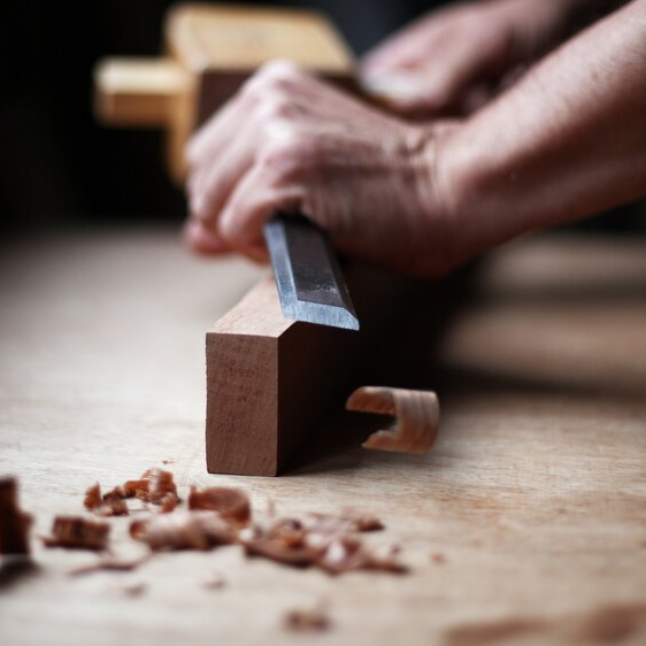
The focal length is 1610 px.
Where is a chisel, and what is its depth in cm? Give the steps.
Location: (308, 274)
Edge pixels: (277, 215), (339, 328)
Size in pixels = sqrt((339 - 277)**2 + (328 - 215)**2) = 129 px
Real size ~ 4.5 cm
Distance from the camera = focal length * real size / size in pixels = 1610 * 4.5 / 129 = 56.2 cm
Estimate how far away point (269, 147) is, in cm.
63.5
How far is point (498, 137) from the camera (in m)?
0.613
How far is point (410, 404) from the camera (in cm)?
53.2
